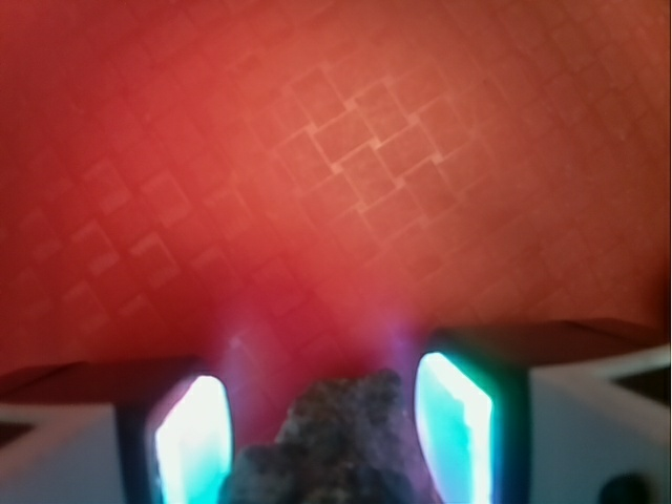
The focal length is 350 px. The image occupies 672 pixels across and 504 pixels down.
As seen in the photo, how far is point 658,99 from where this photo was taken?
72mm

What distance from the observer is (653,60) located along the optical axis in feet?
0.234
